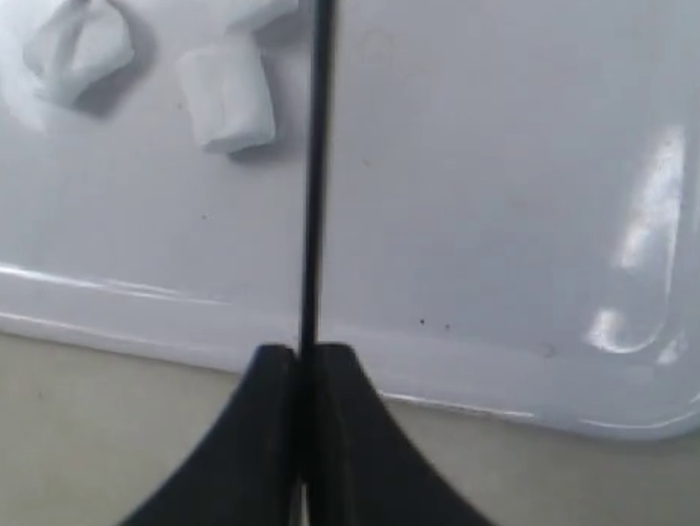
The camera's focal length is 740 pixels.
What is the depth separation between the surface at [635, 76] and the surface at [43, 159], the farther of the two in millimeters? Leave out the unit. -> 40
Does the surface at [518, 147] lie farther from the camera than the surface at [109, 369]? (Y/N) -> N
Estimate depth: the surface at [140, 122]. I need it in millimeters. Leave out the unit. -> 226
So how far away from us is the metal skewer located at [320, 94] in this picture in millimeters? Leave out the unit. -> 213
